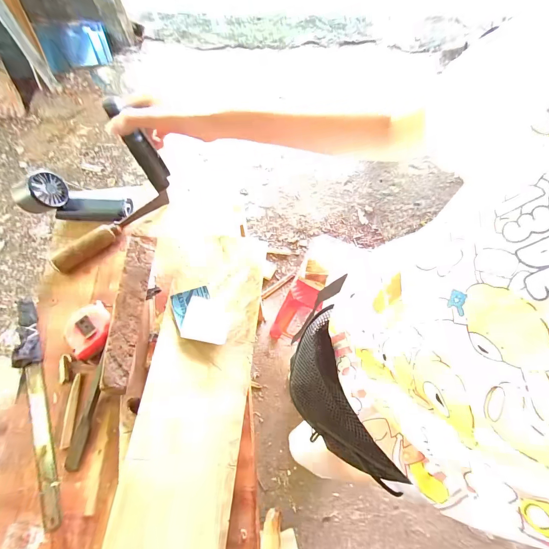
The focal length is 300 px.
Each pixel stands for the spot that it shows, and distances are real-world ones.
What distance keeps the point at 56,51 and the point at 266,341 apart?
226.4cm

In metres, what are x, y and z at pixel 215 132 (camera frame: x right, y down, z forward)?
(-0.073, -0.175, 0.364)

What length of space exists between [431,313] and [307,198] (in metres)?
1.42

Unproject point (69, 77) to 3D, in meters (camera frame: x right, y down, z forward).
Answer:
(-1.212, -1.165, 1.753)

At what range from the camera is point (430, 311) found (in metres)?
0.22

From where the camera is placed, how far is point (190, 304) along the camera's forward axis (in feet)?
1.38

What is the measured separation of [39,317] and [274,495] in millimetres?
1050

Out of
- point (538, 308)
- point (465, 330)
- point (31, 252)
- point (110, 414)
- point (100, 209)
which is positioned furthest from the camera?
point (31, 252)

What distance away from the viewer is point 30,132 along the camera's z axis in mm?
1715

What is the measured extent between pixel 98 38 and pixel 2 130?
76.9 centimetres

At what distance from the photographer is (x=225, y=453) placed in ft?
1.22

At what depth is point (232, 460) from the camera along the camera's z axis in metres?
0.37

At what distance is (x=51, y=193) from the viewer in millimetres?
483

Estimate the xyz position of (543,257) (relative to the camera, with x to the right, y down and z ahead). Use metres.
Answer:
(0.148, -0.009, 0.162)

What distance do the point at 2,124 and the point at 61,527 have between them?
7.336 ft

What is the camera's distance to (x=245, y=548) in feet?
1.14

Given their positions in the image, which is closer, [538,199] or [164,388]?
[538,199]

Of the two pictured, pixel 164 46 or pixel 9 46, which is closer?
pixel 9 46

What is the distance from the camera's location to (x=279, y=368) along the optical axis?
50.76 inches

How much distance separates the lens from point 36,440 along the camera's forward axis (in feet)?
1.30

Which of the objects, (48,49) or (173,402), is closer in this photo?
(173,402)

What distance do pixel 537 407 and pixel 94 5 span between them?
2.48 m

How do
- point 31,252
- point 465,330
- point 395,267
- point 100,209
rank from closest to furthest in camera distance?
1. point 465,330
2. point 395,267
3. point 100,209
4. point 31,252
